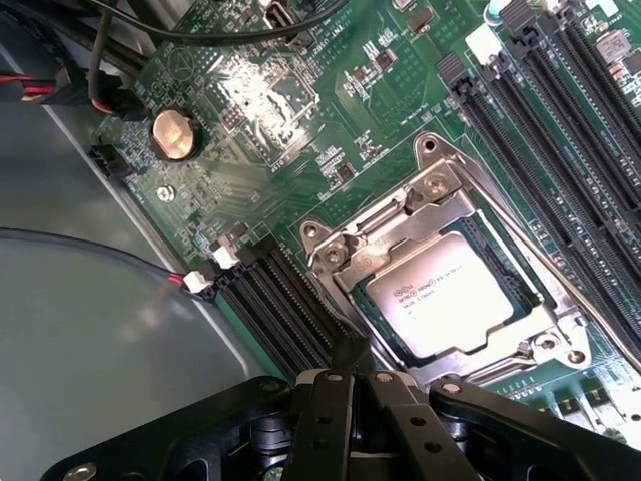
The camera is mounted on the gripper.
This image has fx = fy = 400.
What's the straight distance from point x=347, y=118 over to point x=440, y=320?
A) 1.9 inches B) 5.8 inches C) 3.3 inches

C

what's the real distance point x=36, y=317 to point x=217, y=118
A) 3.8 inches B) 15.0 inches C) 7.6 inches

A

hey which is further back, point x=291, y=377 or point x=292, y=459
A) point x=292, y=459 B) point x=291, y=377

B

How much distance separates the camera from point x=36, y=317?
A) 5.0 inches B) 19.5 inches C) 12.4 inches D) 7.9 inches

A

What depth does the camera see point x=302, y=236 at?
A) 6.5 inches B) 21.6 inches C) 11.8 inches

A

